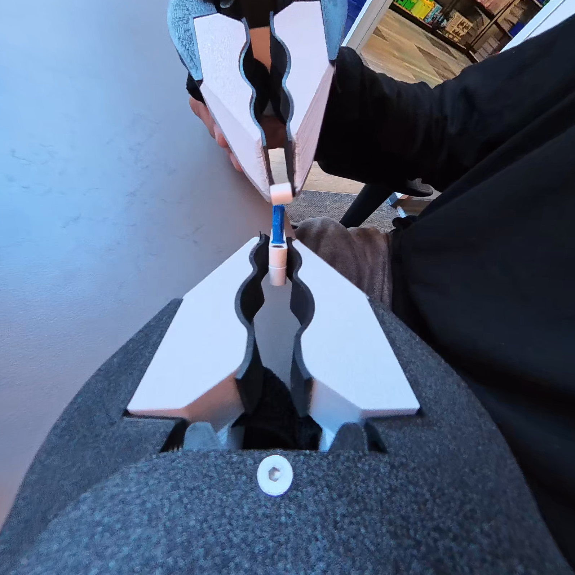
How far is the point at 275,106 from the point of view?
18.4cm

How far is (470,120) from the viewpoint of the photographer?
1.018 ft

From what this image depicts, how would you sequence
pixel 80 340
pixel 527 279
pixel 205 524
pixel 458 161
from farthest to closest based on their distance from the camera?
1. pixel 458 161
2. pixel 527 279
3. pixel 80 340
4. pixel 205 524

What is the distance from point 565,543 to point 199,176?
390 millimetres

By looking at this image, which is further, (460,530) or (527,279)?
(527,279)

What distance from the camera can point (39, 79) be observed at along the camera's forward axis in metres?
0.175

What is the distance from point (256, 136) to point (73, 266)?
110 millimetres

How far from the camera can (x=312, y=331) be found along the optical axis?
0.279 feet

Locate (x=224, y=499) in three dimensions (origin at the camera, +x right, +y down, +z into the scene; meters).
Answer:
(-0.010, 0.034, 0.048)

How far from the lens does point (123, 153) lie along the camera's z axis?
182 millimetres

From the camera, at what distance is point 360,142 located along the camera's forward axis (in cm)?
31.0

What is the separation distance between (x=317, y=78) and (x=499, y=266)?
0.236 metres

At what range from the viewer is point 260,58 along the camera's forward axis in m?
0.168

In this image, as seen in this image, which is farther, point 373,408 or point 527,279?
point 527,279

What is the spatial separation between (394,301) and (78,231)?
1.114 ft

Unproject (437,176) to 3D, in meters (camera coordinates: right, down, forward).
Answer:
(0.186, -0.142, 0.362)

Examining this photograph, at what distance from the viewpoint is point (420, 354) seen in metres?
0.079

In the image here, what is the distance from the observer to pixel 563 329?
0.224 metres

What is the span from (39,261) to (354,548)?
0.543 ft

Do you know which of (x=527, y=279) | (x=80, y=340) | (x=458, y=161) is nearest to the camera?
(x=80, y=340)

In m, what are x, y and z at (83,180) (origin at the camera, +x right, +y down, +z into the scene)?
(-0.119, -0.063, 0.162)

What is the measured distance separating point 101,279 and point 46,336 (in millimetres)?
34

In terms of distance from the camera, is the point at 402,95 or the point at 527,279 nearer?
the point at 527,279
